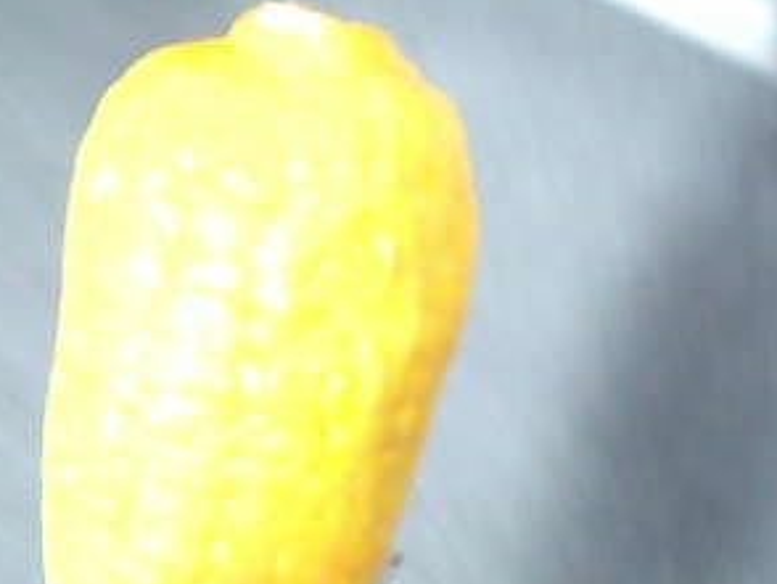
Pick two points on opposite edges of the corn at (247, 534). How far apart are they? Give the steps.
Actual span: about 3.3 cm
Endpoints: (44, 512), (388, 550)
Span in pixels = sqrt((388 - 44)^2 + (550 - 512)^2) = 346 px
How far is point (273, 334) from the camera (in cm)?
9.7
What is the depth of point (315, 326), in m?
0.097
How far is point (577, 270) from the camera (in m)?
0.298
